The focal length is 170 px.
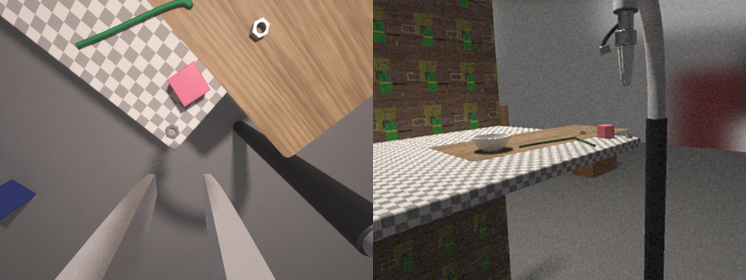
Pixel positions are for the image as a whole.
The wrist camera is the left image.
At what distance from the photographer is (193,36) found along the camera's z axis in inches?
8.78

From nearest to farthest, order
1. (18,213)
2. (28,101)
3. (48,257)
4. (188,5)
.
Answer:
(188,5), (28,101), (18,213), (48,257)

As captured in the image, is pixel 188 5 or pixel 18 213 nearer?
pixel 188 5

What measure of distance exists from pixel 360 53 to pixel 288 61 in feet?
0.318

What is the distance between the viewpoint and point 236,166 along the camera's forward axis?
1249 mm

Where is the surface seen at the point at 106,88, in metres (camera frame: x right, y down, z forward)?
(-0.118, -0.075, 0.245)

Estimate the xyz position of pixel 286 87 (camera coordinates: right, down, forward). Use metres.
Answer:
(0.147, -0.076, 0.242)

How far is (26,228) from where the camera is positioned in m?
1.451

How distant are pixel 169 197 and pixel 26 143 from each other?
112.4cm

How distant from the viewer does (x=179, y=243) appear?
1.487 metres

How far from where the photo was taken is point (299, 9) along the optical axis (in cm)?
21.3

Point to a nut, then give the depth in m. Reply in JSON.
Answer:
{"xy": [171, 134], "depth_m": 0.259}

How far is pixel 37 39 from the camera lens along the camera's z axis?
0.226 meters

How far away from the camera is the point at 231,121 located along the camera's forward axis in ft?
3.760

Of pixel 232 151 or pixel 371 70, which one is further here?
pixel 232 151

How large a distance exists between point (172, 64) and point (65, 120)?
123.1 centimetres

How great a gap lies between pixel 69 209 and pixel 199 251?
1.182 meters

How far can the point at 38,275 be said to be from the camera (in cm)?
162.8

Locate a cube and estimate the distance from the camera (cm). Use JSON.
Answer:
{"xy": [188, 84], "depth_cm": 20.5}
